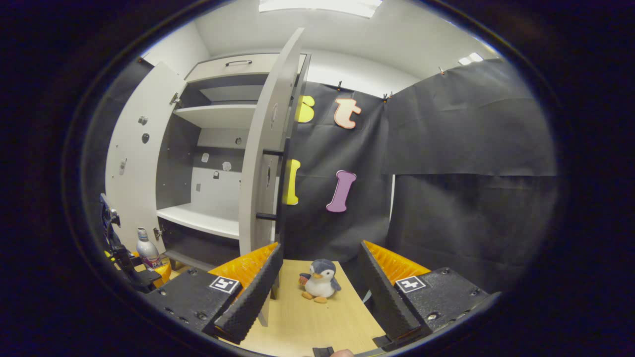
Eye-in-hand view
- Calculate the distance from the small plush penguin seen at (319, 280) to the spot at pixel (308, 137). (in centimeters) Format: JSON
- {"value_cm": 89.9}
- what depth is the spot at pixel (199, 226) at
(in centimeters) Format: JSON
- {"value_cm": 34.3}
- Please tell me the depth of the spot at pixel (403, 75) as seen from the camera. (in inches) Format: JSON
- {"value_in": 61.2}
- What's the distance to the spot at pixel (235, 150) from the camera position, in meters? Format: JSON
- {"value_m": 0.614}
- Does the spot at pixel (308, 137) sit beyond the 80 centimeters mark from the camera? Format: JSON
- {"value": true}
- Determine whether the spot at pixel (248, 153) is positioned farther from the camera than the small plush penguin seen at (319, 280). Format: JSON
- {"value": false}
